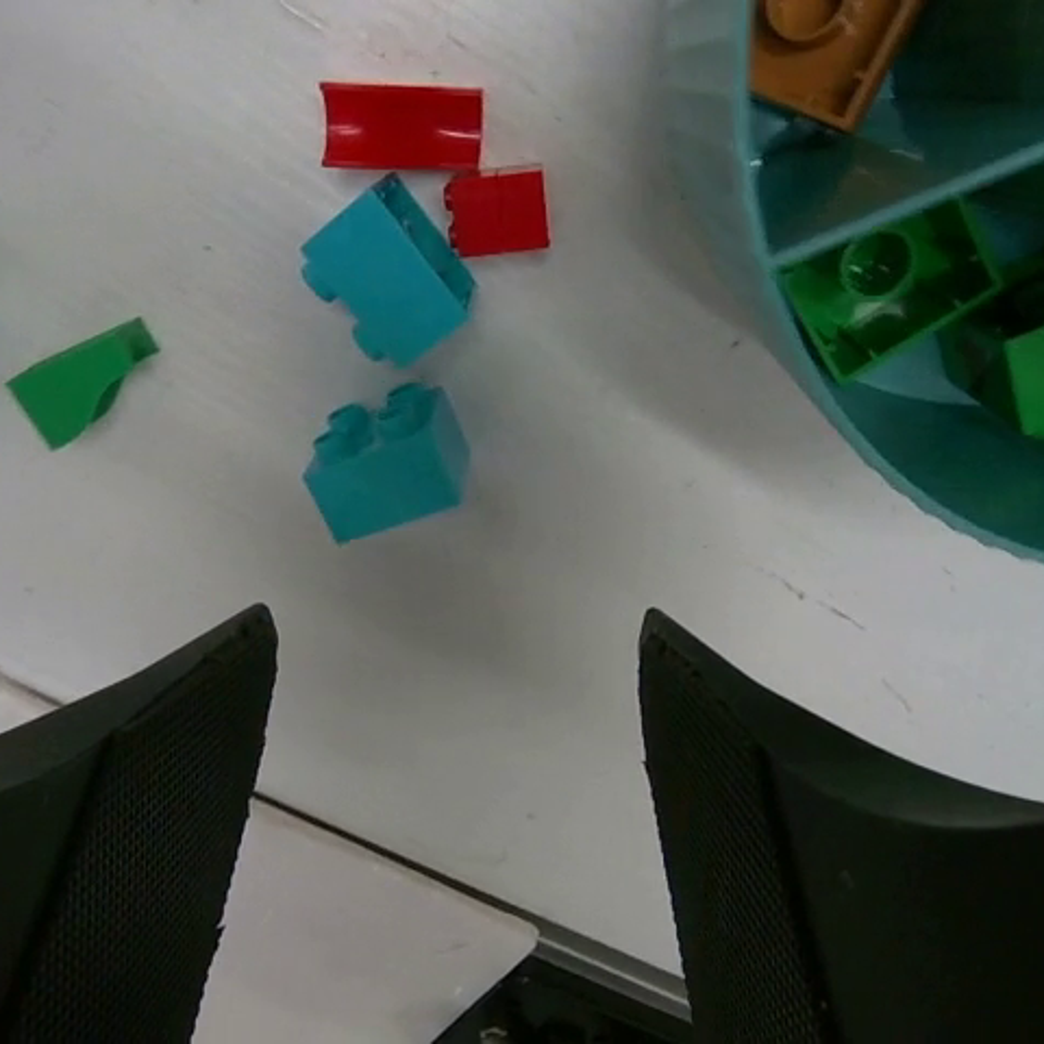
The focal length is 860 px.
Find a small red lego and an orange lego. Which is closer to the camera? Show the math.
Small red lego: at (496, 207), depth: about 17.8 cm
Orange lego: at (821, 53), depth: about 13.7 cm
Depths: 13.7 < 17.8
Closer to the camera: orange lego
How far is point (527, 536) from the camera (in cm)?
23.3
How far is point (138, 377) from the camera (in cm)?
21.5
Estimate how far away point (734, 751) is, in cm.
9.1
